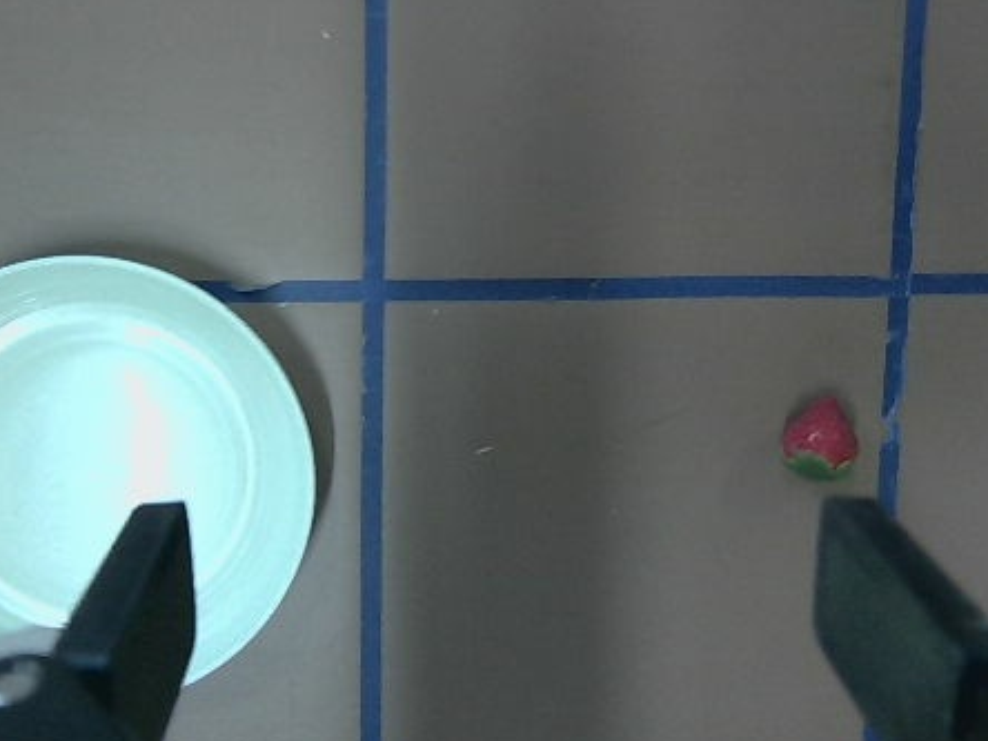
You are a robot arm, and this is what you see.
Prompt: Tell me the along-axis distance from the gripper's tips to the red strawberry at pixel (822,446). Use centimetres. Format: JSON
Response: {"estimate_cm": 29.0}

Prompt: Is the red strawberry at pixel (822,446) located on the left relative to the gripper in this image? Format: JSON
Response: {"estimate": false}

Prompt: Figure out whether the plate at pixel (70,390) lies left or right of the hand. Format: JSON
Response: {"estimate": "left"}

